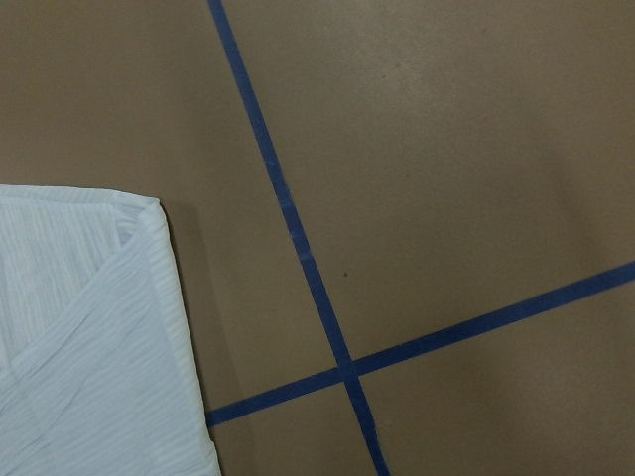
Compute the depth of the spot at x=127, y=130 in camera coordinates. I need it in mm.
346
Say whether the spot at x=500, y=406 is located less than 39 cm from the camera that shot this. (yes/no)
Yes.
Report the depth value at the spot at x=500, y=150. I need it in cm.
27.8
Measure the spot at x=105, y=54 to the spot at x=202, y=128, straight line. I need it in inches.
4.2
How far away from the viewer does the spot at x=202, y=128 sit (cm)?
33.0
